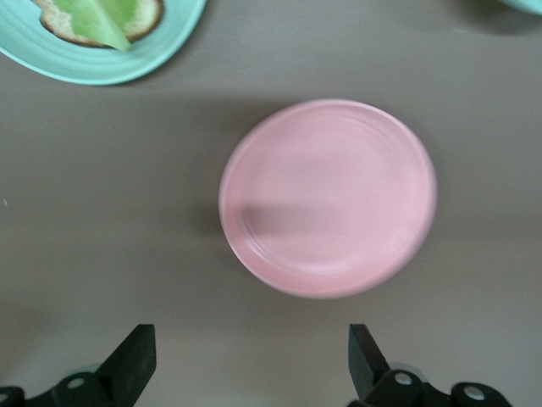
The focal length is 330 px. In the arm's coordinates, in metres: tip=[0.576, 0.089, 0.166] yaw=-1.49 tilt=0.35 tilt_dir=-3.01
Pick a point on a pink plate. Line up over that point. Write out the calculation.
Pink plate: at (328, 186)
Spot straight below the gripper: (258, 195)
Offset right in the picture ≈ 0.068 m
Offset up in the picture ≈ 0.006 m
Picture right, in the arm's axes = (cos(yaw), sin(yaw)) = (cos(-1.49), sin(-1.49)) = (0.081, -0.997)
Picture up, in the arm's axes = (-sin(yaw), cos(yaw)) = (0.997, 0.081)
Move = offset right × picture right + offset up × picture up = 0.068 × (0.081, -0.997) + 0.006 × (0.997, 0.081) = (0.011, -0.067) m
Target = tip + move = (0.576, 0.089) + (0.011, -0.067) = (0.587, 0.022) m
Length of the move = √(0.011² + (-0.067)²) = 0.068 m
Lined up to begin with (within 0.02 m)? 0.068 ≥ 0.02, so no
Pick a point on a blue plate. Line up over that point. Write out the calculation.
Blue plate: at (27, 42)
Spot straight below the gripper: (258, 195)
Offset right in the picture ≈ -0.172 m
Offset up in the picture ≈ 0.138 m
Picture right, in the arm's axes = (cos(yaw), sin(yaw)) = (cos(-1.49), sin(-1.49)) = (0.081, -0.997)
Picture up, in the arm's axes = (-sin(yaw), cos(yaw)) = (0.997, 0.081)
Move = offset right × picture right + offset up × picture up = -0.172 × (0.081, -0.997) + 0.138 × (0.997, 0.081) = (0.124, 0.183) m
Target = tip + move = (0.576, 0.089) + (0.124, 0.183) = (0.700, 0.272) m
Length of the move = √(0.124² + 0.183²) = 0.221 m
Lined up to begin with (within 0.02 m)? 0.221 ≥ 0.02, so no
